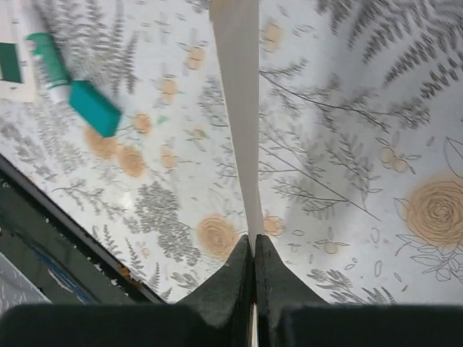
Okay, and how long is the small teal block at (89, 102)? [centimeters]

5.3 centimetres

what's the real distance the green-and-white glue stick at (31, 24) to the small teal block at (89, 102)
[centimeters]

8.4 centimetres

